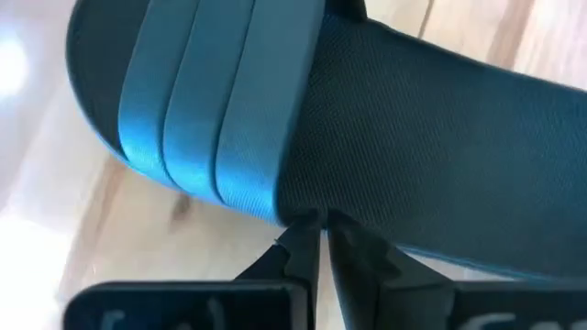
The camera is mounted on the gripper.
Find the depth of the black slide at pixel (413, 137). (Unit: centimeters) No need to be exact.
13

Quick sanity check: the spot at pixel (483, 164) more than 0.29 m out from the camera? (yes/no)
No.

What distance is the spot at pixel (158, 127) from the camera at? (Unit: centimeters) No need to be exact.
10

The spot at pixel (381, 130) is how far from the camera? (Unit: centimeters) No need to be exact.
13

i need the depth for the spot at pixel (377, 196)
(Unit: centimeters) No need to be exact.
13

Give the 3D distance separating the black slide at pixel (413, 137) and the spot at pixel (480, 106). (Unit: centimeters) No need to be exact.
4

